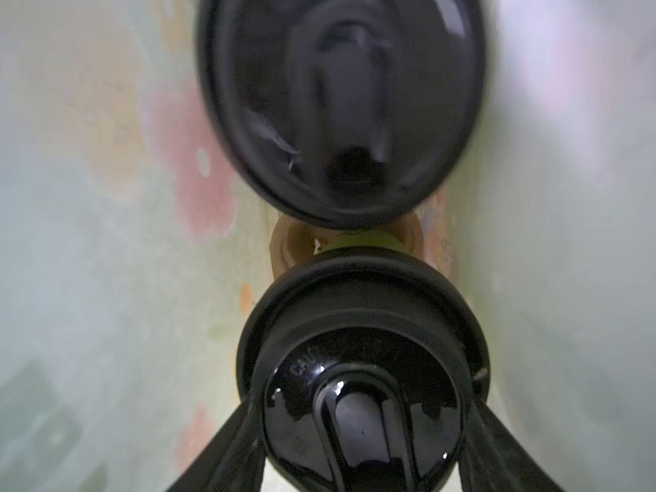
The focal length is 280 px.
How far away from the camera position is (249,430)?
0.240ft

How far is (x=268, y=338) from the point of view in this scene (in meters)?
0.084

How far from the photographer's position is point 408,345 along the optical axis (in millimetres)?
73

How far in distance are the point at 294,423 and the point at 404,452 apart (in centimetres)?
3.3

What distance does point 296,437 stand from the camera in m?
0.084

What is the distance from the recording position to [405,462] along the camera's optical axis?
0.079 meters

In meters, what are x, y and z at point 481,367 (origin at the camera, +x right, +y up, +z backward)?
(0.052, -0.038, -0.088)

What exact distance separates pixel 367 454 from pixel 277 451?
1.06 inches

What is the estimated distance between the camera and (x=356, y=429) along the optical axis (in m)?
0.079

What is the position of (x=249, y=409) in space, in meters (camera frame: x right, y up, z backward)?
(-0.020, -0.041, -0.078)

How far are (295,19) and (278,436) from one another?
10.6 cm

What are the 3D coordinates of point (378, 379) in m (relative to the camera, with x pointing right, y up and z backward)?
(0.014, -0.034, -0.074)

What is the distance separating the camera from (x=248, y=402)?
0.080m

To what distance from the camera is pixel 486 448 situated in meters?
0.075

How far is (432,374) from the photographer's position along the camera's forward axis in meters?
0.074
